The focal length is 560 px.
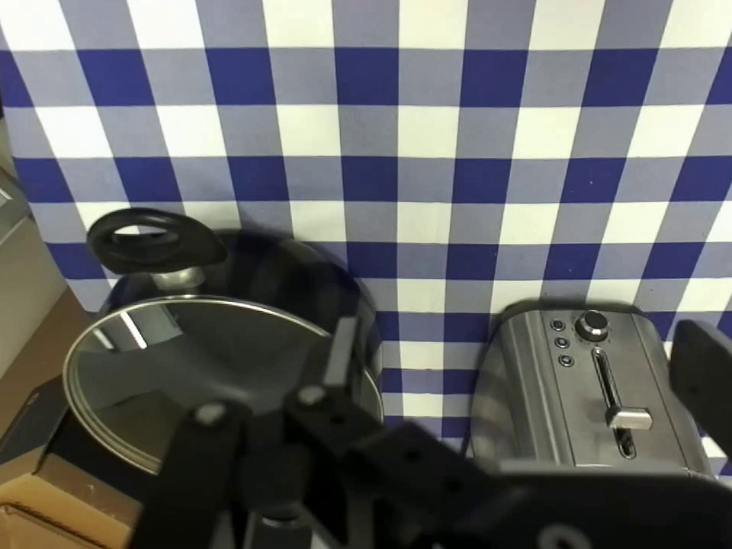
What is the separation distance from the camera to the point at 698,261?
0.47 m

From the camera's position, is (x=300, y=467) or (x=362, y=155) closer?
(x=300, y=467)

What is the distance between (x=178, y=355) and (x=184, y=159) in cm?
20.1

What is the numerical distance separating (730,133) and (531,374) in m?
0.24

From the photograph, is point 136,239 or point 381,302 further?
point 381,302

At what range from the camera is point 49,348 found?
1090mm

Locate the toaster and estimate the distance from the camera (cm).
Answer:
(540, 396), 43.4 cm

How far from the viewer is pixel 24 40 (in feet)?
1.32

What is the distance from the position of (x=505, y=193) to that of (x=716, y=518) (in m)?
0.38

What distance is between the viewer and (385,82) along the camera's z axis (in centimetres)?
39.7

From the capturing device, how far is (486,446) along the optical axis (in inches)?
20.37

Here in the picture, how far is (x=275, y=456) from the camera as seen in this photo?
0.11 metres

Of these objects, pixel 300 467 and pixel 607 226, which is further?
pixel 607 226

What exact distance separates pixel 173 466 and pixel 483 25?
35.3 centimetres

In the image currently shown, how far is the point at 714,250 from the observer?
1.515 ft

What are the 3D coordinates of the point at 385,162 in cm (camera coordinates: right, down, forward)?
(1.6, -8.7, 43.7)

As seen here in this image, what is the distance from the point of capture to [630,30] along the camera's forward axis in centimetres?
36.0

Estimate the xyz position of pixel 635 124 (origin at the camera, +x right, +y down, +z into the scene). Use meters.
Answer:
(0.199, -0.111, 0.399)
